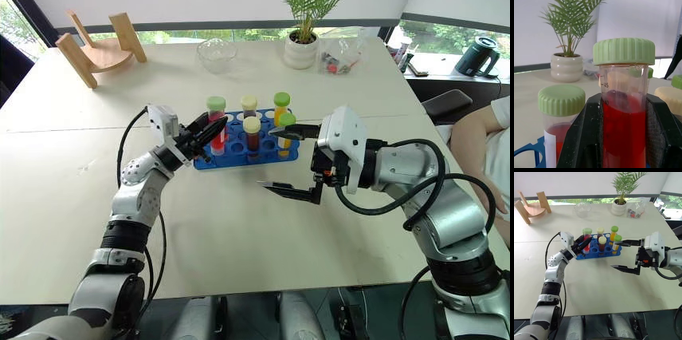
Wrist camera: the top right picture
Prompt: Need the farther of the red test tube located at (624, 125) and the green cap located at (562, 102) from the camera. Return JSON.
Response: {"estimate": "green cap"}

Prompt: Need the farther of the point at (589, 6) and the point at (625, 160) from the camera. Return JSON.
Response: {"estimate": "point at (589, 6)"}

Prompt: Need the farther of the point at (606, 46) and the point at (536, 155) from the camera. Return JSON.
Response: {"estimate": "point at (536, 155)"}

Prompt: Need the farther of the point at (608, 82) and the point at (589, 128) from the camera. Return JSON.
Response: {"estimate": "point at (608, 82)"}

